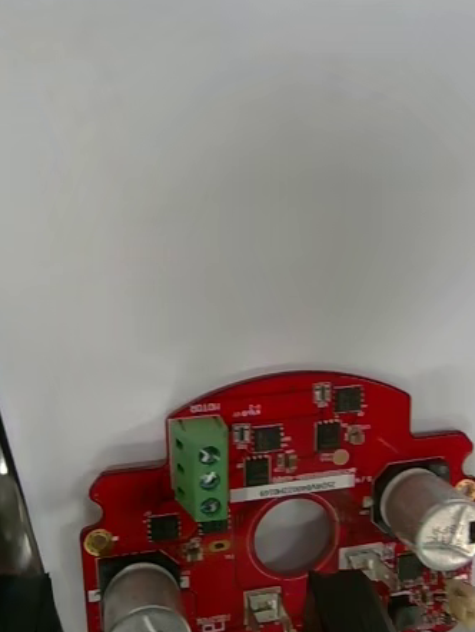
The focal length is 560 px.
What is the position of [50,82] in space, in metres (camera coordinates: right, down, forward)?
(-0.031, -0.039, 0.091)

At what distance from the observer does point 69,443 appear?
0.110m

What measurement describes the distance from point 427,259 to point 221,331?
45 mm

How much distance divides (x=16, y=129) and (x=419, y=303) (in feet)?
0.283

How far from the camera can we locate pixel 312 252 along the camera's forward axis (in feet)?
0.369

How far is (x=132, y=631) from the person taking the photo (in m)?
0.100

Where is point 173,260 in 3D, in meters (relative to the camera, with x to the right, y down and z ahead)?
(-0.012, -0.010, 0.106)

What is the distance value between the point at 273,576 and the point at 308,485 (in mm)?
22

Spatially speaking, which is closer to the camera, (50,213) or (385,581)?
(50,213)

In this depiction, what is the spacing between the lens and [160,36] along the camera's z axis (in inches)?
3.70

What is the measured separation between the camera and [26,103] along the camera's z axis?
0.091 meters

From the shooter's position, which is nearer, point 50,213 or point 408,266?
point 50,213

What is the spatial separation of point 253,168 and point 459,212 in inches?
1.76

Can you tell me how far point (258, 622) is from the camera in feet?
0.406

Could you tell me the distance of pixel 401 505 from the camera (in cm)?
12.1

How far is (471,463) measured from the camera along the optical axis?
0.139m

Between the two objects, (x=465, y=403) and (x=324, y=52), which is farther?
(x=465, y=403)

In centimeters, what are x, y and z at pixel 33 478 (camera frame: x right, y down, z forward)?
(-4.1, 3.3, 11.0)

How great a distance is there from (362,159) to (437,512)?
0.071 m

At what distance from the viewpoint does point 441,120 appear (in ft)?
0.368

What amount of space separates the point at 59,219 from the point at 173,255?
2.2 cm
